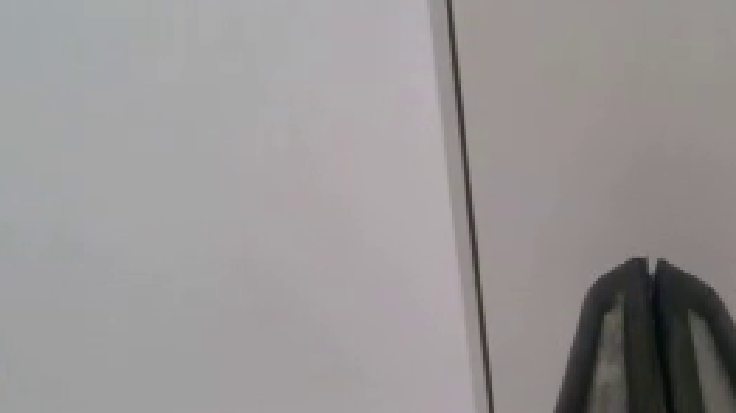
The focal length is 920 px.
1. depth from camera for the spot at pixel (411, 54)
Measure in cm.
about 82.6 cm
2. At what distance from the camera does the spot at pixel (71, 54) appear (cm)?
about 87.5 cm
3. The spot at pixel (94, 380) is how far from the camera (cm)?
about 107.6 cm
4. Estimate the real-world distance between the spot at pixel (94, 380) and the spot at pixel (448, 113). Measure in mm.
about 690 mm
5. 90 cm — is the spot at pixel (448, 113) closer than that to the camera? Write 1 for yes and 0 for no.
1
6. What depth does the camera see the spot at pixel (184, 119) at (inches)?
about 35.1 in
